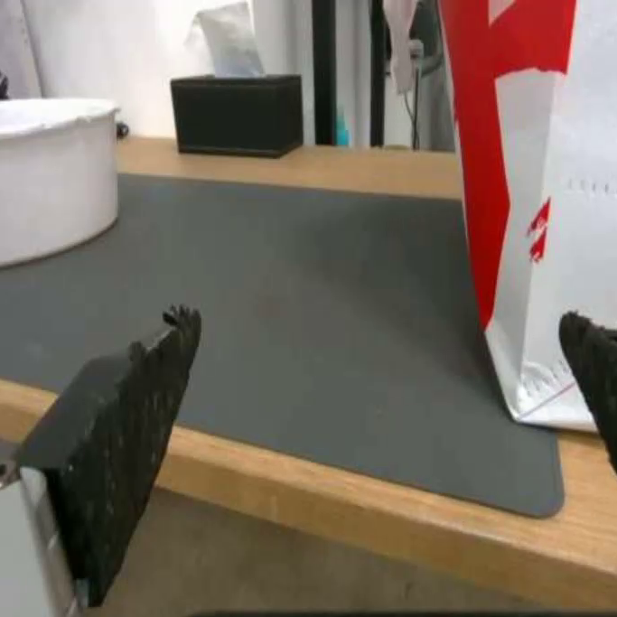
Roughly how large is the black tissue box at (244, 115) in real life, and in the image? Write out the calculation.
Physical size ≈ 22.9 cm
Edges: (175, 117), (302, 115)
Size in the image = √((302 - 175)² + (117 - 115)²) = 127 px
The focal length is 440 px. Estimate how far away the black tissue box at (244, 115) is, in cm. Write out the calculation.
Distance = focal length × physical size / size in the image = 440 × 22.9 / 127 = 79.3 cm
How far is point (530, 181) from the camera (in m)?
0.20
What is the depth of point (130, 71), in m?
0.93
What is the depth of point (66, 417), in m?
0.08
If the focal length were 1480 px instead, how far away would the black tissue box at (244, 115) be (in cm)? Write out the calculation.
Distance = focal length × physical size / size in the image = 1480 × 22.9 / 127 = 266.9 cm
